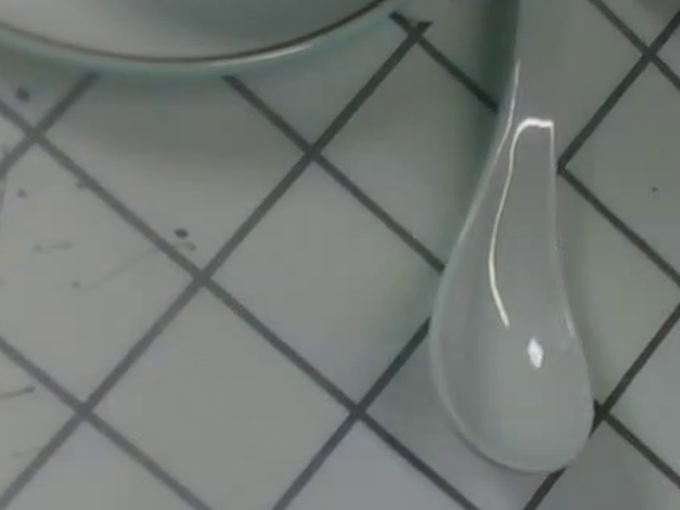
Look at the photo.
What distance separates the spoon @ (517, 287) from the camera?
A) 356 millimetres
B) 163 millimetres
A
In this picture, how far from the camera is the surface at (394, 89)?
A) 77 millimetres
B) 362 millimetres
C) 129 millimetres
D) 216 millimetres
B
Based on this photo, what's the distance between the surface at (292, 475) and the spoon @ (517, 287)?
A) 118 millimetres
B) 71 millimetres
B
